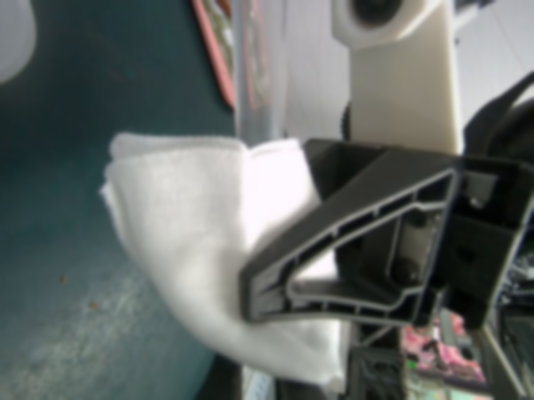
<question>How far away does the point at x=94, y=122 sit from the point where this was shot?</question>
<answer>0.197m.</answer>
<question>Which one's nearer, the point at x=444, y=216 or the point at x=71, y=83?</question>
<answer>The point at x=444, y=216.</answer>
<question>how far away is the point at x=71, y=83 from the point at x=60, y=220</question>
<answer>0.112m.</answer>
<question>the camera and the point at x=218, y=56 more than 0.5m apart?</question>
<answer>No.</answer>
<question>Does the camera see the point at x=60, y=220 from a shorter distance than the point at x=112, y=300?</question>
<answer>Yes.</answer>
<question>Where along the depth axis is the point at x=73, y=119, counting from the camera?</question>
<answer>0.183m.</answer>
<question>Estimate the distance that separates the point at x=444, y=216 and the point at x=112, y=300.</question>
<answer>0.242m.</answer>
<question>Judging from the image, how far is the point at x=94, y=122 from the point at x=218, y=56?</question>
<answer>0.237m.</answer>
